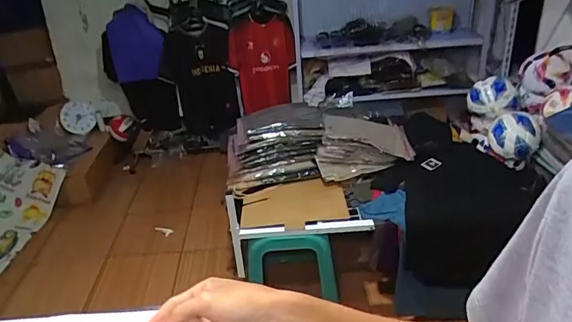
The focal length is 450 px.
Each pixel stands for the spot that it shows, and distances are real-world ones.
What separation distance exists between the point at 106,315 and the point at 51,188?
2243 millimetres

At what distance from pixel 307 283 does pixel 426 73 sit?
1.44 meters

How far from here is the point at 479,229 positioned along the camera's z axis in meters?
1.60

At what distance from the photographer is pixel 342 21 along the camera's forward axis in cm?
237.6

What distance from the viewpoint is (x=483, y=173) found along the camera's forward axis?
1723 mm

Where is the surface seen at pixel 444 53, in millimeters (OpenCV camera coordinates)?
(886, -603, 2517)

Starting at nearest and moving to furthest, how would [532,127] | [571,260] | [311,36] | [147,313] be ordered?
[571,260]
[147,313]
[532,127]
[311,36]

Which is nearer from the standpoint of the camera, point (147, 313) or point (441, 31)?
point (147, 313)

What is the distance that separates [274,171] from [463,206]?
74.3 cm

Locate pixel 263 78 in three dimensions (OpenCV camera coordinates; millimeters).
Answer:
(-138, -513, 2786)

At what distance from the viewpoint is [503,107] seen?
183.3cm

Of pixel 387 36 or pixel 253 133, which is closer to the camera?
pixel 253 133

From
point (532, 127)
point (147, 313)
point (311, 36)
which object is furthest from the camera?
point (311, 36)

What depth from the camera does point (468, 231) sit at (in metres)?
1.60

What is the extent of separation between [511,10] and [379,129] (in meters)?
0.91

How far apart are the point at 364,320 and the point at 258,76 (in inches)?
95.15

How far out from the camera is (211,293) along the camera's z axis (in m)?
0.46

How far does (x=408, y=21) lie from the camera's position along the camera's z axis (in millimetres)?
2422

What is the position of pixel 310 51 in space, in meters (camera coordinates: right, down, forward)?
(0.140, -0.625, 2.563)

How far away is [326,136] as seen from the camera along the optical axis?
5.970ft

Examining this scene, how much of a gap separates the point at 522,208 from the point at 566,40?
2.431 feet

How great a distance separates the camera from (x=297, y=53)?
2.58 meters

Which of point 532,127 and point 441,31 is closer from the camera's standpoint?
point 532,127
